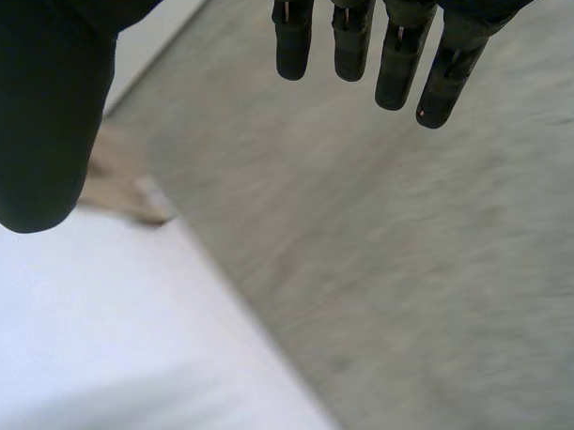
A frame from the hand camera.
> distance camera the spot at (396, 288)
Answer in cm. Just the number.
58.5
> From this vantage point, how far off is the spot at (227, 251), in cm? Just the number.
70.6
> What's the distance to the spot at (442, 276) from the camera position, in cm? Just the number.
56.6
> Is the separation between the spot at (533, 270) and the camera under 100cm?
Yes.
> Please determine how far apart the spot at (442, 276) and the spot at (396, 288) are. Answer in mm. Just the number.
69
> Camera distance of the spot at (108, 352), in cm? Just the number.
32.3
